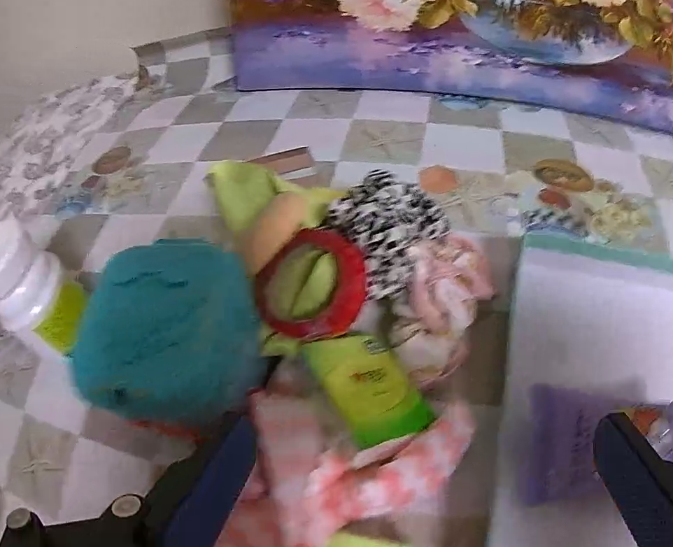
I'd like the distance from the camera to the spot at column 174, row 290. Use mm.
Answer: 176 millimetres.
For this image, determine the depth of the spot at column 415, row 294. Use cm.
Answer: 21.9 centimetres.
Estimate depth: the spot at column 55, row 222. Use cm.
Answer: 36.3 centimetres.
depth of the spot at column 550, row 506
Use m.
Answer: 0.174 metres.
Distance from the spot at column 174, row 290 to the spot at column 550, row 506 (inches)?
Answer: 8.2 inches.
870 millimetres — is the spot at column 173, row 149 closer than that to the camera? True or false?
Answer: True.
